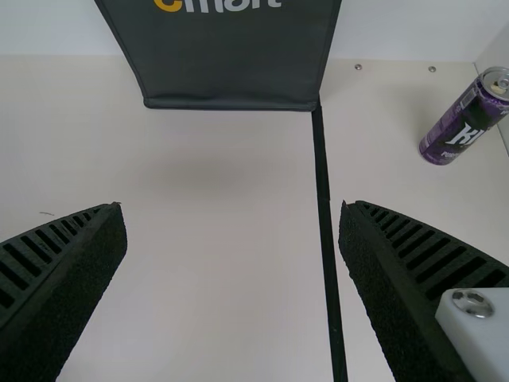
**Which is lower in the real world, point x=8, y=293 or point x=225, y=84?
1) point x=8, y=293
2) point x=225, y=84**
2

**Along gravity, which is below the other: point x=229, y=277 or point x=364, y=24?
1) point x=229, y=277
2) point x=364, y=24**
1

